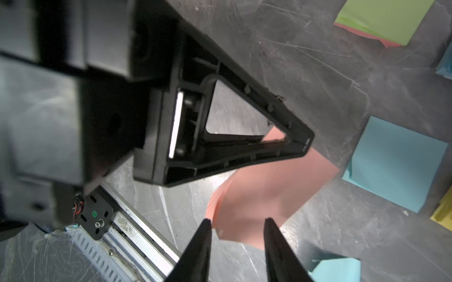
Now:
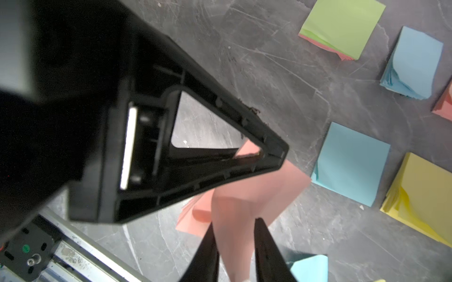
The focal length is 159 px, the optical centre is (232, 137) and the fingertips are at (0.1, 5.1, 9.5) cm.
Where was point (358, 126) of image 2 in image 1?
[405, 121]
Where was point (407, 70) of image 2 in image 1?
out of view
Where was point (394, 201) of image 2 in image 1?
[449, 209]
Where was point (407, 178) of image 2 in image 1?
out of view
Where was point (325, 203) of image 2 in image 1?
[360, 204]
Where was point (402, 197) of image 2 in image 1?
out of view
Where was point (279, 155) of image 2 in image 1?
[304, 142]
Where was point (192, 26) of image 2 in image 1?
[225, 25]
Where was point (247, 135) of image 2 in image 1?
[273, 121]
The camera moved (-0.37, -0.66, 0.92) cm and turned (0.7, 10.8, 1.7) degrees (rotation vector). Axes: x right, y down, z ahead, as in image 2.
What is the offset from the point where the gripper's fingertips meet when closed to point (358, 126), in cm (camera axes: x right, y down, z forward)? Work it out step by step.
Same point in image 1: (405, 121)
Lens distortion: small
Corrected for the turn = (405, 121) rotated by (-0.7, -10.8, -1.7) degrees = (350, 121)
Shift in x = 350 - 358 = -8 px, too small to triangulate
Estimated depth ≈ 19.9 cm
Right of the camera = (x - centre x) × depth / focal length = (358 - 232) × 19.9 / 159 = 15.8 cm
Down from the camera = (y - centre y) × depth / focal length = (126 - 137) × 19.9 / 159 = -1.4 cm
Offset = (right, down, depth) - fingertips = (15.8, -1.4, 19.9) - (0.1, 5.1, 9.5) = (15.7, -6.5, 10.4) cm
Between the fingers? no
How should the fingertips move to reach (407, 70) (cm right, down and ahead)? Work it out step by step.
Same point in image 1: out of view, so can't triangulate
Estimated depth ≈ 18.7 cm
Right of the camera ≈ 20.6 cm
Down from the camera ≈ -7.4 cm
Offset = (right, down, depth) - fingertips = (20.6, -7.4, 18.7) - (0.1, 5.1, 9.5) = (20.5, -12.5, 9.2) cm
Between the fingers? no
